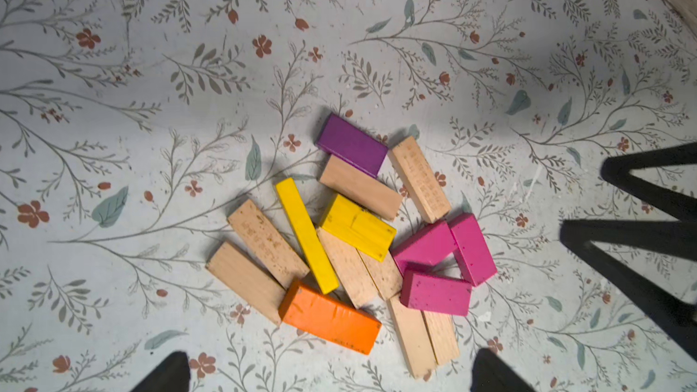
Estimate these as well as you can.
If a right-to-left scan line sweeps across the photo, does it pass the gripper after or before the tan block at column 265, row 242?
before
Reading the image from its top edge downward, does the yellow block at column 348, row 220 come after the purple block at column 342, row 141?
yes
Which has less clearance from the photo's bottom edge, the tan block at column 265, row 242 or the purple block at column 342, row 141?
the tan block
